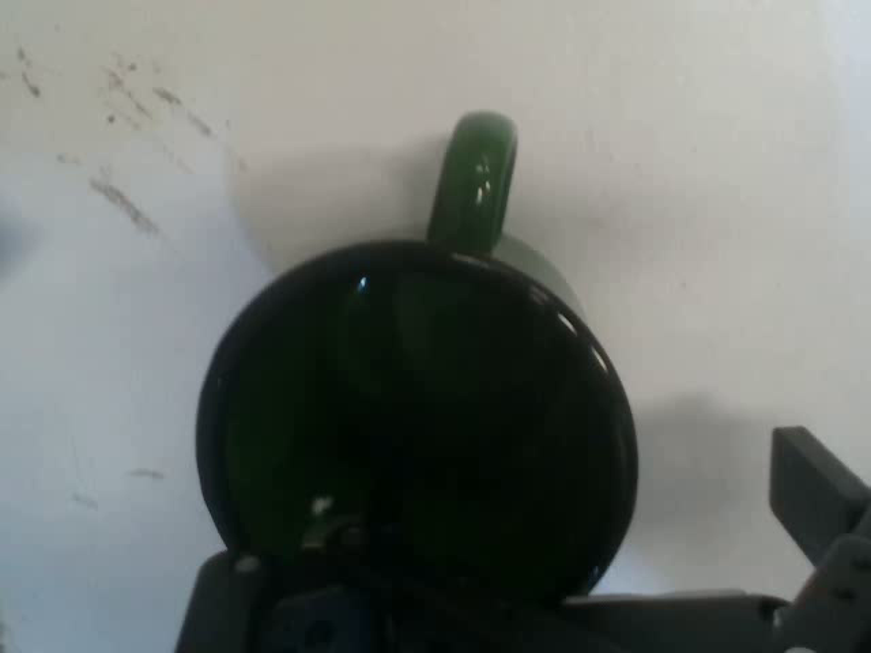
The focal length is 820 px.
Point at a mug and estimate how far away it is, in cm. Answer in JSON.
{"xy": [413, 393], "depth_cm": 22.1}
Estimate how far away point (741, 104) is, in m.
0.22
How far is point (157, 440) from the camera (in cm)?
25.6
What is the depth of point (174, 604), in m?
0.27
